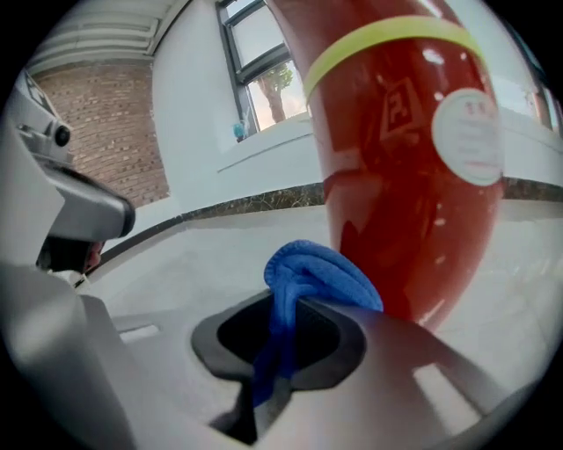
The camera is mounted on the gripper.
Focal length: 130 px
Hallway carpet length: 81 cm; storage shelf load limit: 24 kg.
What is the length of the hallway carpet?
The hallway carpet is 81 cm long.
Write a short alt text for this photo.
A wide-angle wrist camera view of a gripper with a blue cloth beside a large red cylinder in a white room.
camera to pixel (170,191) distance pls
1.254 m.
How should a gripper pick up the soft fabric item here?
Pinch a fold and lift gently.
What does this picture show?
A fisheye view shows a blue cloth at a gripper, a shiny red cylinder with a yellow band, and a room with white walls, a brick section and a window.
